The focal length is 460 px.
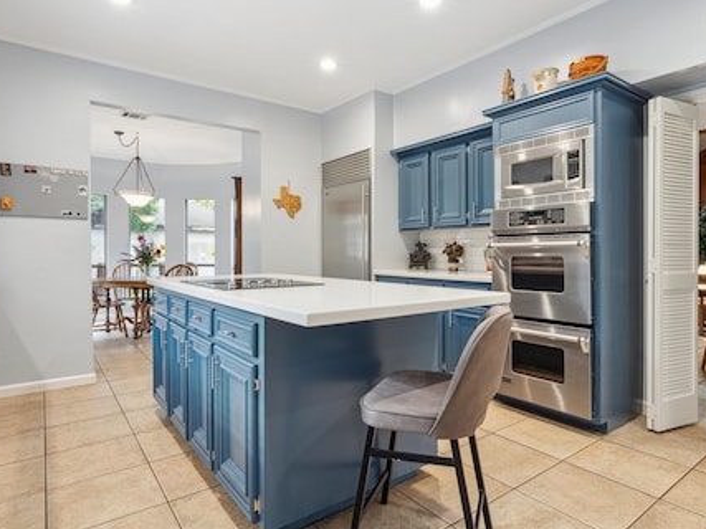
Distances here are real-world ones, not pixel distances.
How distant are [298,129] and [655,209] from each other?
11.7 ft

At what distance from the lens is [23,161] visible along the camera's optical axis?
352cm

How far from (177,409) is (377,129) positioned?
10.4 ft

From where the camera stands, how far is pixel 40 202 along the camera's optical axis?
3576mm

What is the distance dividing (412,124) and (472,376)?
3.53 m

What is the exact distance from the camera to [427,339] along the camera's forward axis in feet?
7.04

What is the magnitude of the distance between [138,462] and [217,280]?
105 cm

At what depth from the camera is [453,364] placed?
12.0 feet

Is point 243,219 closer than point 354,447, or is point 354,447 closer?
point 354,447

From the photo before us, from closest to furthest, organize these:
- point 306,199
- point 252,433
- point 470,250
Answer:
point 252,433 → point 470,250 → point 306,199

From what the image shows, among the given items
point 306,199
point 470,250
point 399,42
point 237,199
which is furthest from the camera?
point 237,199

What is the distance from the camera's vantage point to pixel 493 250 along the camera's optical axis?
3199mm

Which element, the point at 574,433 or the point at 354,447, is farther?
the point at 574,433

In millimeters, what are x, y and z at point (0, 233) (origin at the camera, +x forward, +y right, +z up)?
(3451, -2660, 238)

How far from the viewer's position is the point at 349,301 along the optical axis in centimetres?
165

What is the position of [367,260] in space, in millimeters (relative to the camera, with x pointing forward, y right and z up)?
(4556, 151, 50)

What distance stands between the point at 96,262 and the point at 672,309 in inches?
331

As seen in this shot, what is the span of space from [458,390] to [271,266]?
3722 millimetres

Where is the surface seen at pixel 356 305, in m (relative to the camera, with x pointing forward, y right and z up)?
(1.53, 0.01, -0.13)

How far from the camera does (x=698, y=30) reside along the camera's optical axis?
2524mm

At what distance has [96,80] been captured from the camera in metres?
3.81

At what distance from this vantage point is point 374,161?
4.52 meters
